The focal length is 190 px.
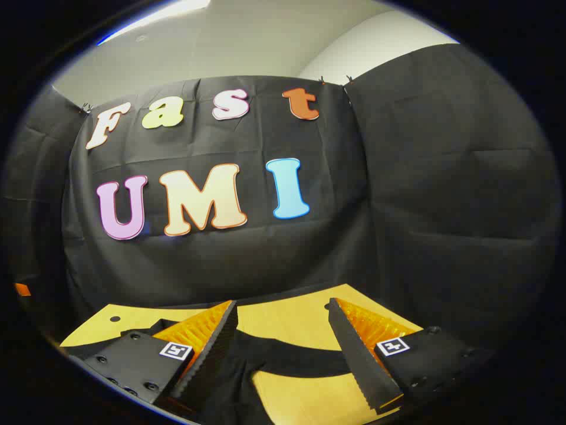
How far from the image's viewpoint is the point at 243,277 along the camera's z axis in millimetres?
751

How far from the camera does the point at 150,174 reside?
0.674m

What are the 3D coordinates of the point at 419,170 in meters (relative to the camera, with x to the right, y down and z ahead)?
(0.585, -0.220, 0.673)

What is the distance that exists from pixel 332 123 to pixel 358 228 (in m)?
0.656

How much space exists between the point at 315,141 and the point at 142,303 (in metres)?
1.204

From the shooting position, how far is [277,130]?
86.3cm

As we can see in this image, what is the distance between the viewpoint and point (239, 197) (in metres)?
0.771

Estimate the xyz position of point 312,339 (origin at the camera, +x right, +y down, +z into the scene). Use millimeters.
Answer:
(79, 358, 390)

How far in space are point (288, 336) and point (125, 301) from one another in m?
0.782

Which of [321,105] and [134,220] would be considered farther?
[321,105]

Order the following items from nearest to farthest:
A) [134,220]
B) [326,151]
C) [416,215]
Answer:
[134,220]
[416,215]
[326,151]

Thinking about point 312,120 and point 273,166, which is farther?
point 312,120

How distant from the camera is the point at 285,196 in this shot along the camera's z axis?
0.816 meters

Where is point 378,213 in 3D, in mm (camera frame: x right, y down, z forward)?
(501, -6, 934)

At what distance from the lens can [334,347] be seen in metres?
0.339

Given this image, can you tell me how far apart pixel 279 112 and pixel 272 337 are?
41.87 inches

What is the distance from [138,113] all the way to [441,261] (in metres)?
1.603

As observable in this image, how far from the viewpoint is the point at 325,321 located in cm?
46.5

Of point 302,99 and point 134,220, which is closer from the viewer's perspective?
point 134,220

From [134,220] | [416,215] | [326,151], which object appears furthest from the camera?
[326,151]

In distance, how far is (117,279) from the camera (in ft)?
1.926

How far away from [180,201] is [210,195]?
0.420ft

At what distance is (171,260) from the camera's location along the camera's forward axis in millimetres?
675
